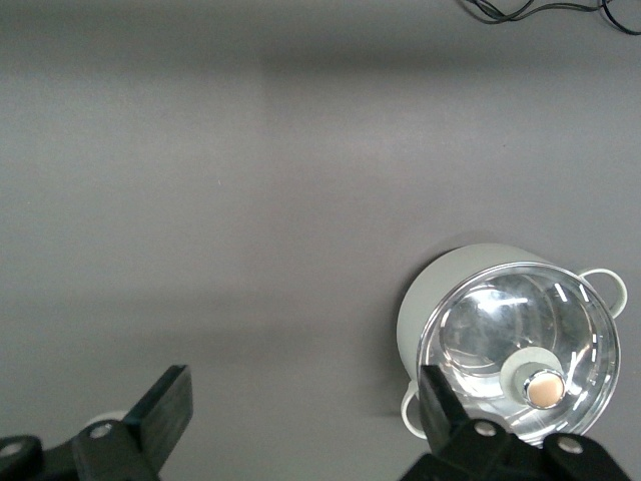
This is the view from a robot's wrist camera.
the spot at 608,412-the grey pot at 432,300 closer to camera - the grey pot at 432,300
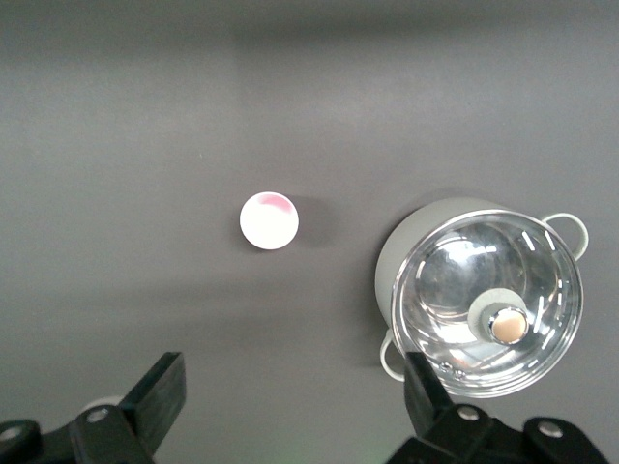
the spot at 510,413-the spot at 401,376 closer to camera - the spot at 401,376
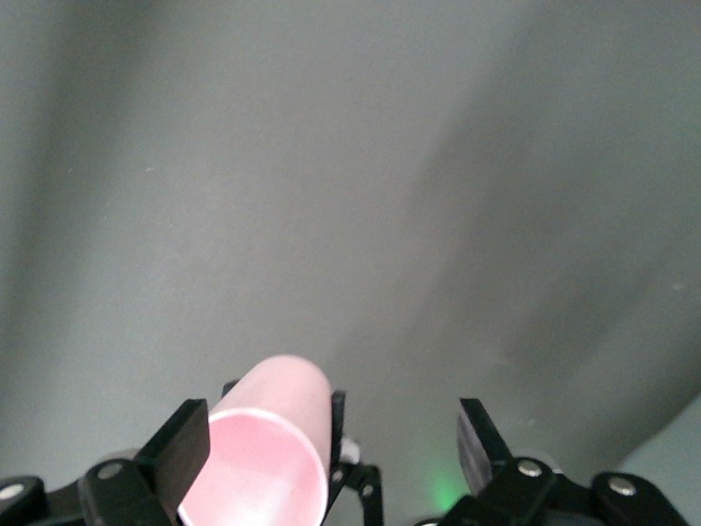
the cup at 264,454-the spot at 520,315 closer to camera - the cup at 264,454
